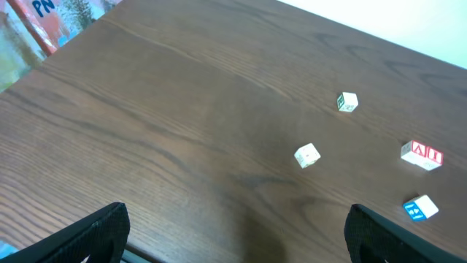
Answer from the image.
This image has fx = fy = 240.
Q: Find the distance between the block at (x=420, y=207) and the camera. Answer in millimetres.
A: 396 millimetres from the camera.
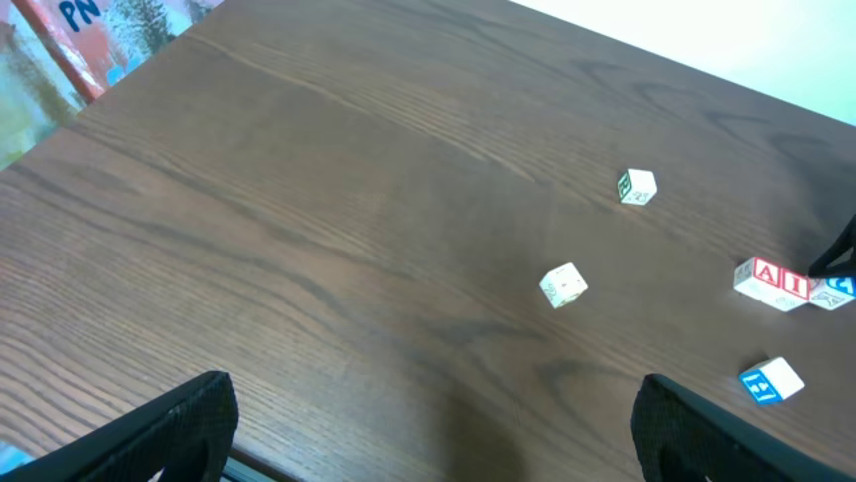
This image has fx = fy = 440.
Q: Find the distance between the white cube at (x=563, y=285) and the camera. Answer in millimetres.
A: 425 millimetres from the camera.
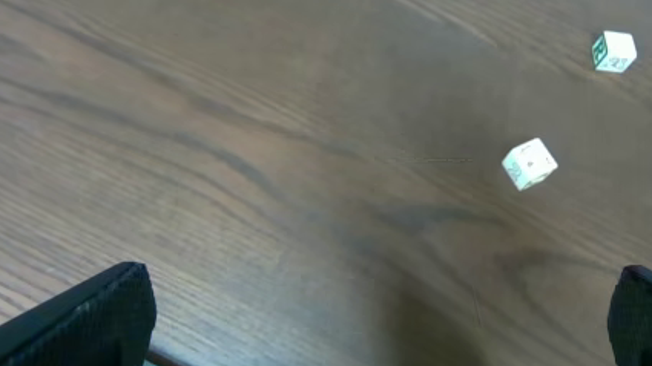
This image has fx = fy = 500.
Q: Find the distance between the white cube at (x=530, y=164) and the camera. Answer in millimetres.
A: 427 millimetres from the camera.
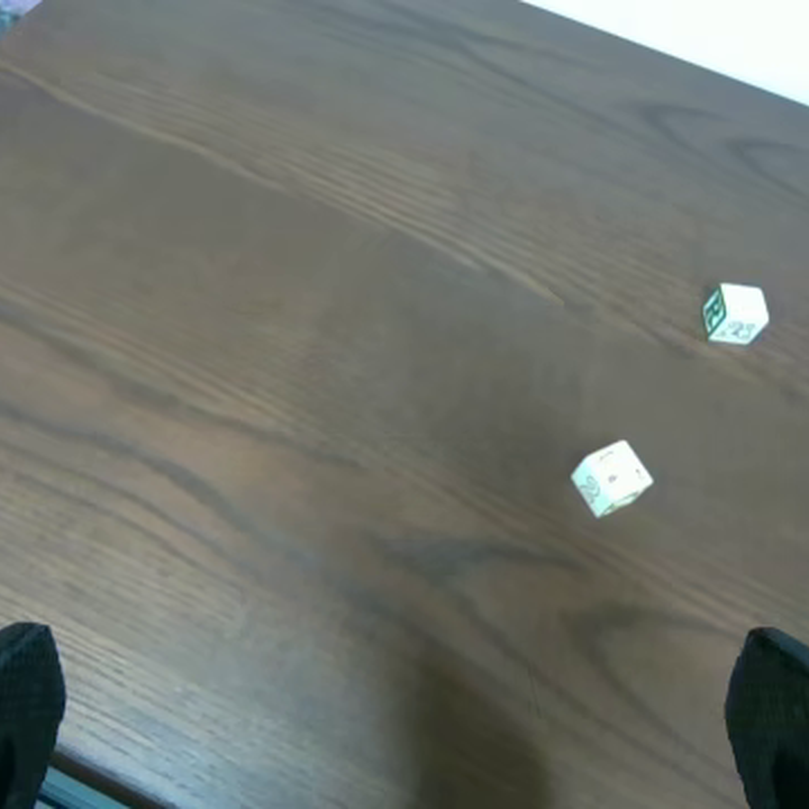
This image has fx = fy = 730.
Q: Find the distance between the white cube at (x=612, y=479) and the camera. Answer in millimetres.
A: 426 millimetres from the camera.
